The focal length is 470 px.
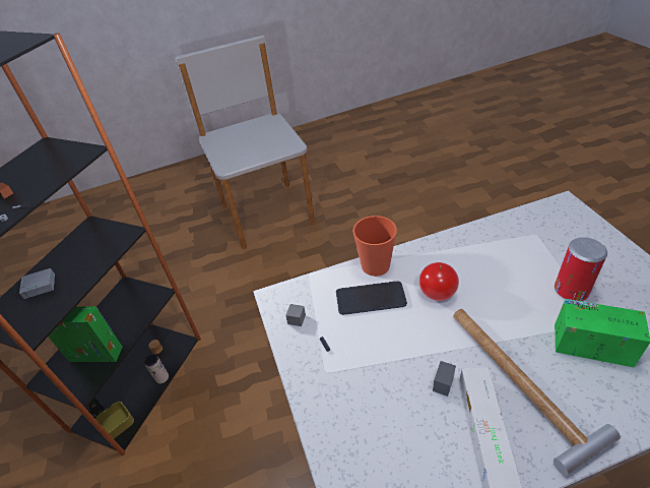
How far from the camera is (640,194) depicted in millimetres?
2421

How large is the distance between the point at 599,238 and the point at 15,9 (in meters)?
2.64

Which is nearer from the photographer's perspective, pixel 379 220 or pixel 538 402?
pixel 538 402

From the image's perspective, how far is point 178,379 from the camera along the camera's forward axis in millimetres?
1875

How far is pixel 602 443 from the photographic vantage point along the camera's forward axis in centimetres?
72.0

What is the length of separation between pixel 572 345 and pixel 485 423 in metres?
0.23

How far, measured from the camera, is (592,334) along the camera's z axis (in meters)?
0.81

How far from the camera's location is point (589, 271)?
0.88m

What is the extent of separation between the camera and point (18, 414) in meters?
1.83

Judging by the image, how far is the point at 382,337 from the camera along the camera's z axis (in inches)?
36.45

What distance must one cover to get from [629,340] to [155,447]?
1535 mm

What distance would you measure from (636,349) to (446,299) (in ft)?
1.08

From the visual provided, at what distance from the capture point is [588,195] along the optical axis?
8.042 ft

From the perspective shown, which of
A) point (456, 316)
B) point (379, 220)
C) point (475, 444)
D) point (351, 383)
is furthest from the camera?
point (379, 220)

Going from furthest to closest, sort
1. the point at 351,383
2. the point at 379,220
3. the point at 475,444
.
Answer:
1. the point at 379,220
2. the point at 351,383
3. the point at 475,444

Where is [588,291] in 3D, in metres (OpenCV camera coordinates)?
(0.517, 0.093, 0.922)

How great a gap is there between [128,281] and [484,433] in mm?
1516

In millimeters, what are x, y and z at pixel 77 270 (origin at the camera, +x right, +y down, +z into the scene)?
(-763, 83, 1451)

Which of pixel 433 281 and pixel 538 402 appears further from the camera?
pixel 433 281

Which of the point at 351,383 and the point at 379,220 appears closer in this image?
the point at 351,383

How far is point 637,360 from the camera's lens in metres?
0.82

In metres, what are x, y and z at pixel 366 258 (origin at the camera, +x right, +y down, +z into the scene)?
(0.088, 0.031, 1.004)

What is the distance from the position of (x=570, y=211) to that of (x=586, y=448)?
0.61 m
